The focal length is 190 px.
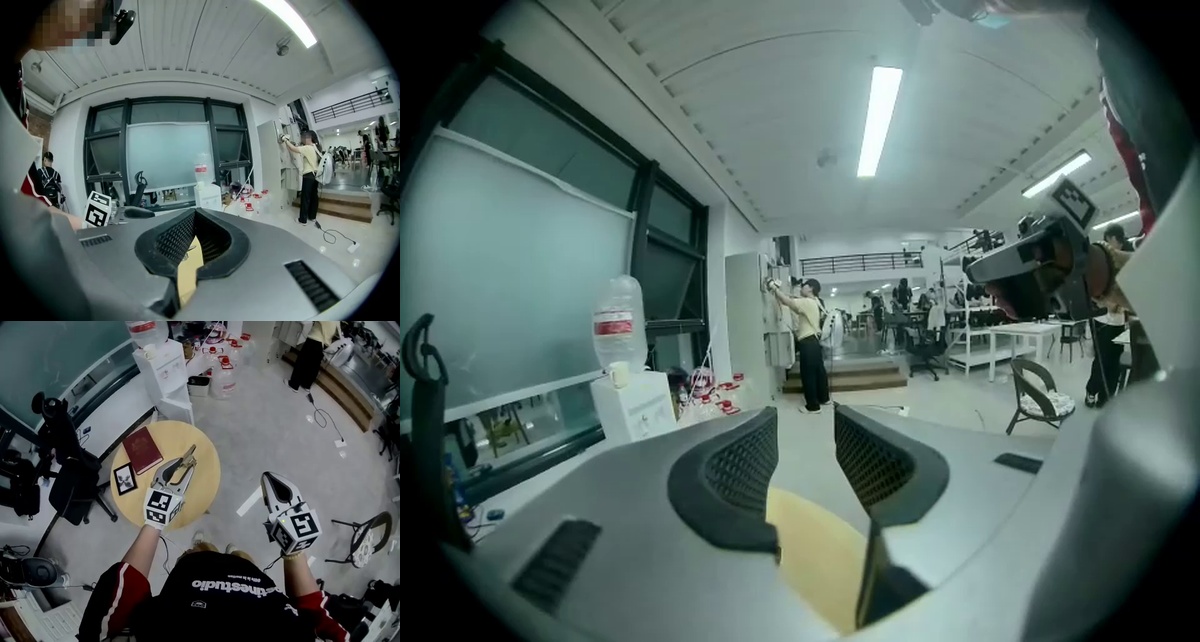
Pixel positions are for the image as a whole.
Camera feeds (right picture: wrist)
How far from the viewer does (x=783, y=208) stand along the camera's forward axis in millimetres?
2817

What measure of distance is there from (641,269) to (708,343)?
42.82 inches

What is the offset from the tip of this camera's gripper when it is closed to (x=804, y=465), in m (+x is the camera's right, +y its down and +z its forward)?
(0.017, 1.028, 1.067)

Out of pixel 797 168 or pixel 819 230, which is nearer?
pixel 797 168

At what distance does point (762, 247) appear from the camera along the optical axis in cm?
341.6

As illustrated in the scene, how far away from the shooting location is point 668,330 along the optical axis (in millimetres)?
1492

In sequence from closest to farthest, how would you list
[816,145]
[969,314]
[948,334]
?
[816,145], [969,314], [948,334]

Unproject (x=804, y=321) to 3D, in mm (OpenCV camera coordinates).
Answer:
(36, 49, 2000)

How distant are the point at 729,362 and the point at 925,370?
9.797ft

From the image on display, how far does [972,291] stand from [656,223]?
4.015 metres

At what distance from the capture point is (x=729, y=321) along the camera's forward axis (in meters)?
2.013

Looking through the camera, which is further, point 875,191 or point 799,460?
point 875,191

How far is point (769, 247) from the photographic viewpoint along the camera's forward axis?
3901mm

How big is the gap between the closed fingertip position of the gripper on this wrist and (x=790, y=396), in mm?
2489

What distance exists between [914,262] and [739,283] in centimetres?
457.7

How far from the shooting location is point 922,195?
2.306m

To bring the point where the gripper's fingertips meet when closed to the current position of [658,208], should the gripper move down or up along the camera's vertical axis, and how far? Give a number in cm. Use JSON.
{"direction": "up", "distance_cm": 113.5}

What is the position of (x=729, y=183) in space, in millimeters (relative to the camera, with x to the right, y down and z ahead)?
(-895, -1637, 1953)

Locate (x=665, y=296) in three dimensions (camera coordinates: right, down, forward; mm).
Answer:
(-1393, -209, 1675)

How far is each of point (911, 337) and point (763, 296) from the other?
2.448 meters

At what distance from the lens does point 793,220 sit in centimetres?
314.2

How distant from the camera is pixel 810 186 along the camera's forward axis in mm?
2263

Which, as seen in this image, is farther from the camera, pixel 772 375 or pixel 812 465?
pixel 772 375

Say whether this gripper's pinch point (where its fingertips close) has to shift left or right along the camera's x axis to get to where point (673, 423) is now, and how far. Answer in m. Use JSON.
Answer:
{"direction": "left", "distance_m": 0.706}

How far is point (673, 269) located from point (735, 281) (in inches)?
26.53

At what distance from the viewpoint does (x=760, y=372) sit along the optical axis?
77.82 inches

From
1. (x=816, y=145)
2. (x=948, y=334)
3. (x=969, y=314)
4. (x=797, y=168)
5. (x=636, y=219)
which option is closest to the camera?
(x=636, y=219)
